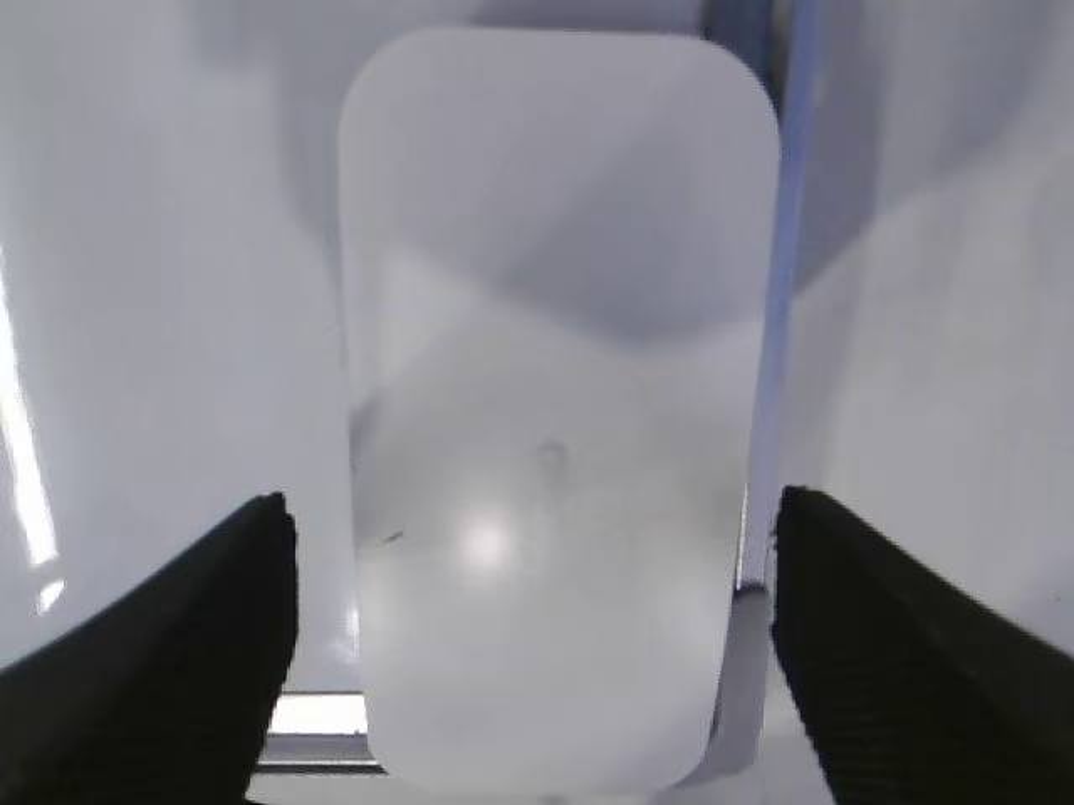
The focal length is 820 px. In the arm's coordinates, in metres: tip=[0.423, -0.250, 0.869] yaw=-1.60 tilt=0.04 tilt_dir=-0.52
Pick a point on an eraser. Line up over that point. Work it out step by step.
Eraser: pixel (554, 405)
Where the gripper would land: (532, 526)
Error right in the picture ≈ 0.003 m
Error up in the picture ≈ 0.019 m
Picture right, in the arm's axes = (cos(yaw), sin(yaw)) = (cos(-1.60), sin(-1.60)) = (-0.029, -1.000)
Picture up, in the arm's axes = (-sin(yaw), cos(yaw)) = (1.000, -0.029)
Move = error right × picture right + error up × picture up = 0.003 × (-0.029, -1.000) + 0.019 × (1.000, -0.029) = (0.019, -0.004) m
New position = tip + move = (0.423, -0.250) + (0.019, -0.004) = (0.442, -0.254) m
Length of the move = √(0.019² + (-0.004)²) = 0.019 m
Lined up before moving (within 0.02 m)? 0.019 < 0.02, so yes
